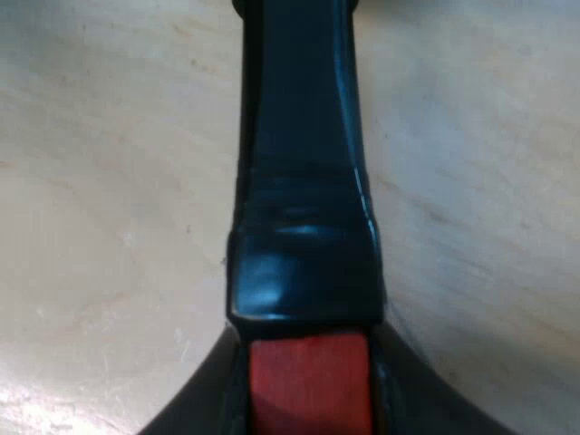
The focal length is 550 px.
closer to camera (the spot at (x=192, y=256) vs the handle @ (x=304, y=182)):
handle @ (x=304, y=182)
nearer of the spot at (x=368, y=356) and the spot at (x=138, y=271):
spot at (x=368, y=356)
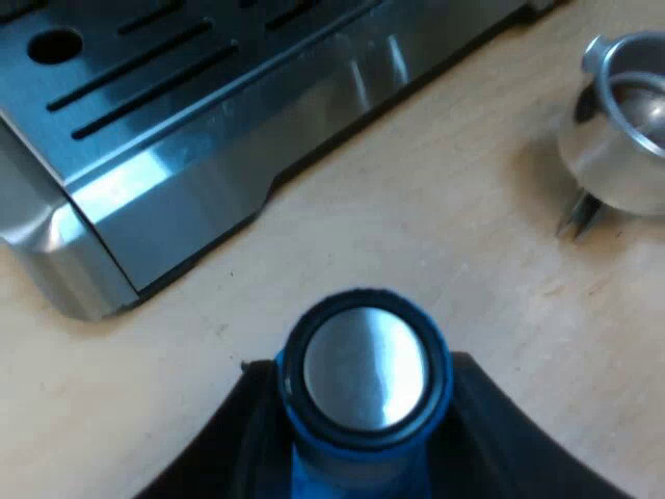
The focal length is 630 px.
closer to camera (the pale wooden tabletop @ (x=436, y=239) vs the open basket @ (x=624, y=134)):
open basket
nearer of the spot at (x=424, y=298) and the espresso machine @ (x=207, y=134):
espresso machine @ (x=207, y=134)
